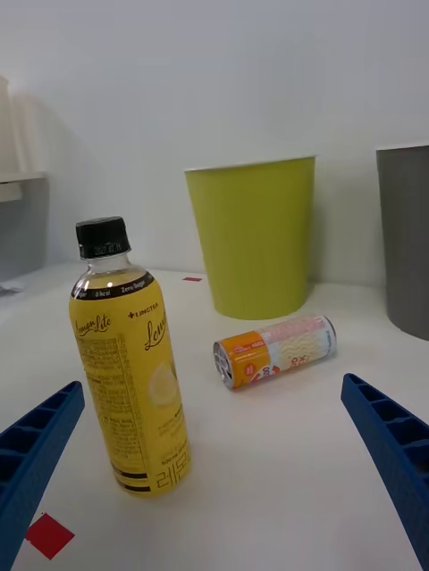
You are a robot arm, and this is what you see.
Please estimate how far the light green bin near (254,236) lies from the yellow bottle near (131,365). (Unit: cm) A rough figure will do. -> 31
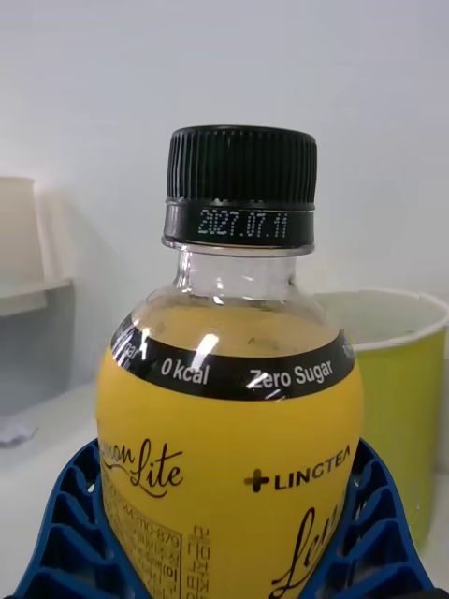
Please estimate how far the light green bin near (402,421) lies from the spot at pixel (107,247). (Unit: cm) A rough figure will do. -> 64
